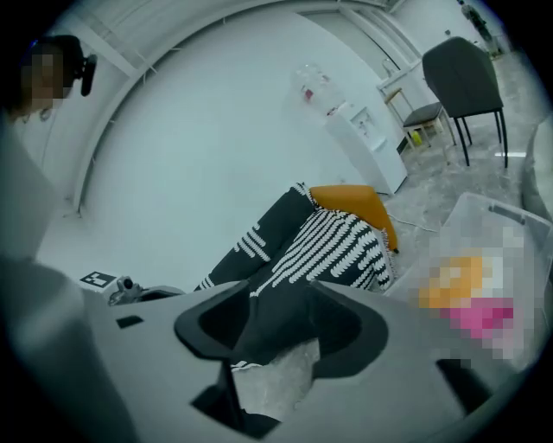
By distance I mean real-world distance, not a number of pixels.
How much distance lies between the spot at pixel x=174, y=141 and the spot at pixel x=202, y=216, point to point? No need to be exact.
Roughly 735 mm

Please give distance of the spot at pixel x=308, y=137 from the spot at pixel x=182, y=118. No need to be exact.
Roughly 1152 mm

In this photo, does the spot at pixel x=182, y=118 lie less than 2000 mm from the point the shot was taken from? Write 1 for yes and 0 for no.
1

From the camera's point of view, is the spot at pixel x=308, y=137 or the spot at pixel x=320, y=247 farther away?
The spot at pixel x=308, y=137

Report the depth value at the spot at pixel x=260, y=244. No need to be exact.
Roughly 1054 mm

